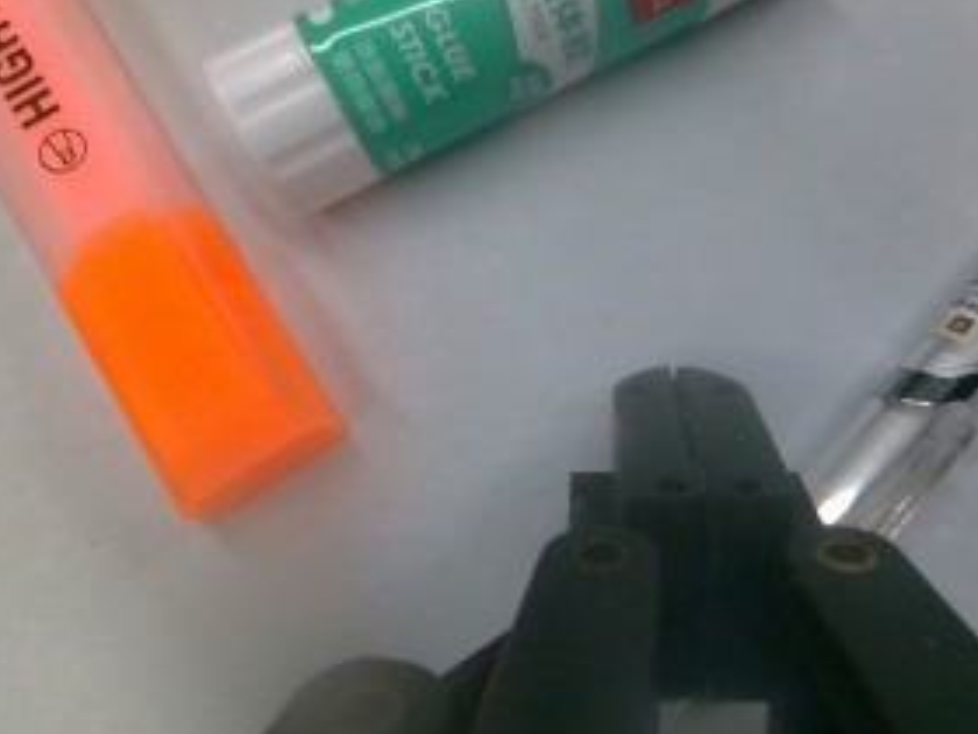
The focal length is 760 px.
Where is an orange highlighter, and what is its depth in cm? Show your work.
Position in the image: (225, 403)
Edges: (32, 247), (181, 162)
Size in the image = √((181 - 32)² + (247 - 162)²) = 172 px
True size ≈ 2.4 cm
Depth = focal length × true size / size in the image = 760 × 2.4 / 172 = 10.6 cm
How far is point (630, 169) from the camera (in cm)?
12.3
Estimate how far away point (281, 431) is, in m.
0.10
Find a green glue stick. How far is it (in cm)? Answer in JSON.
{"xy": [431, 50], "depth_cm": 10.3}
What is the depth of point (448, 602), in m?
0.11
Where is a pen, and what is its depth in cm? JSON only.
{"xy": [888, 459], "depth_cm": 11.2}
